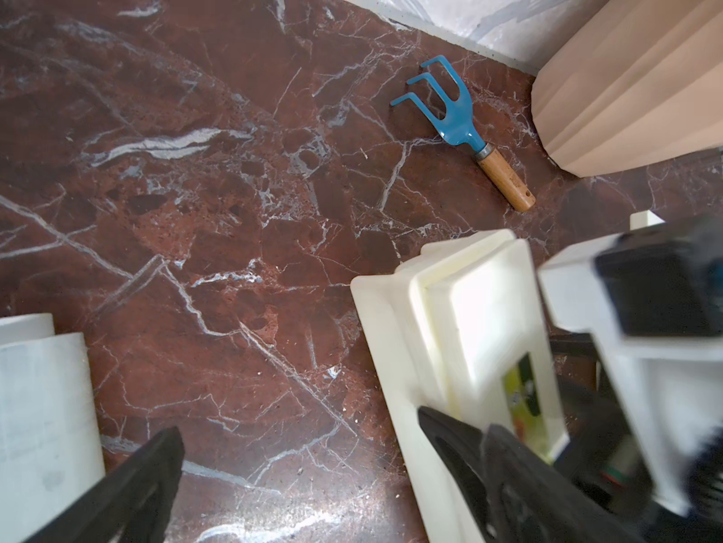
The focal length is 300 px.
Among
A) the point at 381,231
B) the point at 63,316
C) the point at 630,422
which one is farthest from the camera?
the point at 381,231

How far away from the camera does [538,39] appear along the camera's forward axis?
425mm

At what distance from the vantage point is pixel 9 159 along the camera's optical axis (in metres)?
0.190

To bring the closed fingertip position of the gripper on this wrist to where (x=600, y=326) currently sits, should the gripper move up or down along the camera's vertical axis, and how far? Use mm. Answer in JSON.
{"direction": "up", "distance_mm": 31}

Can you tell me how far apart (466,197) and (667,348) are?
269 millimetres

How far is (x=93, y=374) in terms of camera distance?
19.8cm

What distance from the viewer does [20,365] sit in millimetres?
145

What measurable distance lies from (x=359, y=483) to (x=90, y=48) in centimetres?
40.4

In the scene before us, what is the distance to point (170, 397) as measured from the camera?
21.7cm

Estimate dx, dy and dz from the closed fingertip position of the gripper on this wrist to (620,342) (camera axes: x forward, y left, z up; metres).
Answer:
(0.027, -0.104, 0.026)

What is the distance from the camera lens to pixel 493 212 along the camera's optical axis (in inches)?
14.81

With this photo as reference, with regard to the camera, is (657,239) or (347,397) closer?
(657,239)

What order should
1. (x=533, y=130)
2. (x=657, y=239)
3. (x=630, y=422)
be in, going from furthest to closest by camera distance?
(x=533, y=130), (x=630, y=422), (x=657, y=239)

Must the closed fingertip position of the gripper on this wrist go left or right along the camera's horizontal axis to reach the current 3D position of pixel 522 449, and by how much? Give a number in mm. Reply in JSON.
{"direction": "right", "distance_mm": 51}

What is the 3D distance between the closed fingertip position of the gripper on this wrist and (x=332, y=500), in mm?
213

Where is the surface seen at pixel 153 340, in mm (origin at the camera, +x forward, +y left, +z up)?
(216, 158, -49)

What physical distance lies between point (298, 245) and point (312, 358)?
0.095 meters

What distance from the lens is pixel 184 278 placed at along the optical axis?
0.752 ft

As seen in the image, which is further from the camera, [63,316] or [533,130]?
[533,130]

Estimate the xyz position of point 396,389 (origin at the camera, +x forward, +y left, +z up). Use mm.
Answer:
(233, -25, -83)

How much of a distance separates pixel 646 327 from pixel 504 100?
373mm

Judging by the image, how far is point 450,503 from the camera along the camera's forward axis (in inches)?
8.93

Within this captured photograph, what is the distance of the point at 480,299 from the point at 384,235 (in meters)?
0.150

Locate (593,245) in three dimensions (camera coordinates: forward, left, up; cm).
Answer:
(12.8, -8.9, 0.9)

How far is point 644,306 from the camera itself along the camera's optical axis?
4.48 inches

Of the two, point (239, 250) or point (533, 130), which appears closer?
point (239, 250)

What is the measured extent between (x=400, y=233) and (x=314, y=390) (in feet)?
0.542
